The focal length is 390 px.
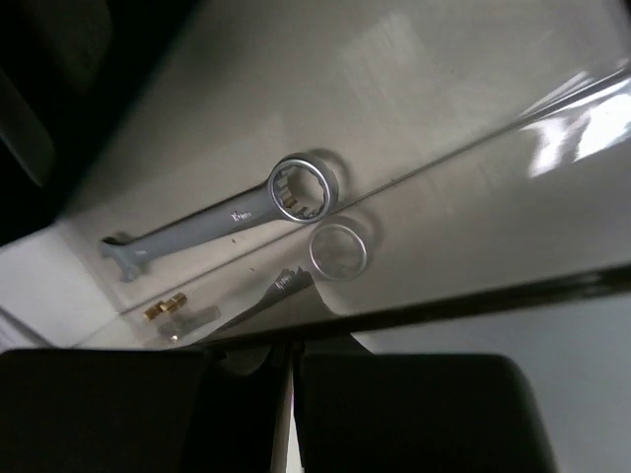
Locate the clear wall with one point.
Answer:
[473,197]

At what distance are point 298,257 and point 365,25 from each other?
0.094 m

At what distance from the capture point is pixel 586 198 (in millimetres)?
97

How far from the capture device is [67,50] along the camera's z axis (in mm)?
181

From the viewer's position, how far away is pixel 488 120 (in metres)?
0.101

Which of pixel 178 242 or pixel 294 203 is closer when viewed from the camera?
pixel 294 203

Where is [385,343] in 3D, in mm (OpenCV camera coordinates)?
(30, 44, 167)

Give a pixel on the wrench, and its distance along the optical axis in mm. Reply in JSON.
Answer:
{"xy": [228, 218], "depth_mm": 166}

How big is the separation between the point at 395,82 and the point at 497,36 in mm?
27

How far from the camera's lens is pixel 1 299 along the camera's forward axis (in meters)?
0.537

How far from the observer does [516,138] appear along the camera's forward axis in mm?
99

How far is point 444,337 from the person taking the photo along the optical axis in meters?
0.147

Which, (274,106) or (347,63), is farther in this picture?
(274,106)

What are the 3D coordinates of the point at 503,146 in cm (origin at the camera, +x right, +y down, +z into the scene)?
(5.0, -2.5, 10.2)

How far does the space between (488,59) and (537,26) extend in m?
0.012

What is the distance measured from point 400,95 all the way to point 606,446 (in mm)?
133

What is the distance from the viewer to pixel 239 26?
127 millimetres

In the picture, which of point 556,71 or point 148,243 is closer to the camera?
point 556,71

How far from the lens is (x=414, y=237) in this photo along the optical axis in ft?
0.430
